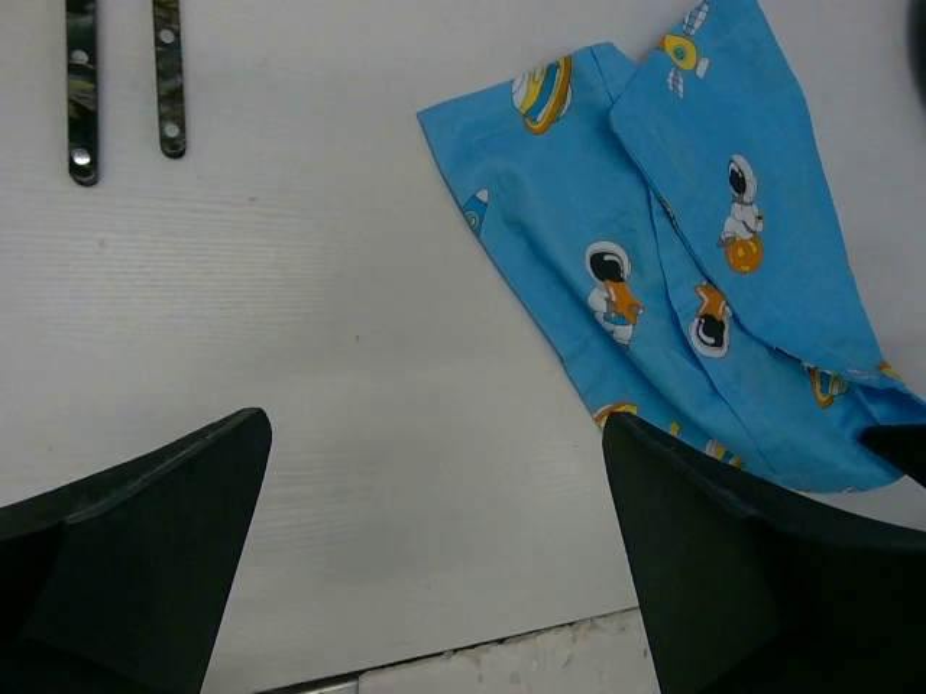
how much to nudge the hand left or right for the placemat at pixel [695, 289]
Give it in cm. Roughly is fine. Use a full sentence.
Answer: With respect to the gripper tips, the lateral displacement of the placemat at pixel [695, 289] is 17 centimeters right.
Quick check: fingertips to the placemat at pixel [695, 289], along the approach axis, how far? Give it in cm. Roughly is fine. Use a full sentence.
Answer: Along the gripper's pointing direction, the placemat at pixel [695, 289] lies ahead of the fingertips by 21 centimeters.
